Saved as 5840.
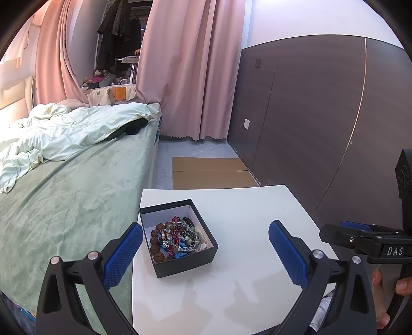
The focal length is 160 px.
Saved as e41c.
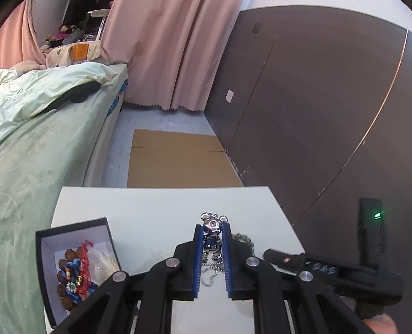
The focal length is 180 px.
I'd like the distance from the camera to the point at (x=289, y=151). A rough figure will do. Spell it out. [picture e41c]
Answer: Seventy-seven centimetres
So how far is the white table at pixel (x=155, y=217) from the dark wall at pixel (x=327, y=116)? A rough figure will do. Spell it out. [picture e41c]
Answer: Seventy centimetres
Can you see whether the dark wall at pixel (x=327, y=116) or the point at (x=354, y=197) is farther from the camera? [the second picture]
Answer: The dark wall at pixel (x=327, y=116)
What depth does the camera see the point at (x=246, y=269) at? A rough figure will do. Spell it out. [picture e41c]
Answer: Seven centimetres
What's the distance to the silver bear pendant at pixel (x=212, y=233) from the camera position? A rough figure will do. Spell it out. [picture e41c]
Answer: Twelve centimetres
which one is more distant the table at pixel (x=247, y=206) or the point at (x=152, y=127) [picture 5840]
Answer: The point at (x=152, y=127)
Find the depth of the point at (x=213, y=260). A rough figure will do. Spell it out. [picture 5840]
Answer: Twenty-seven centimetres
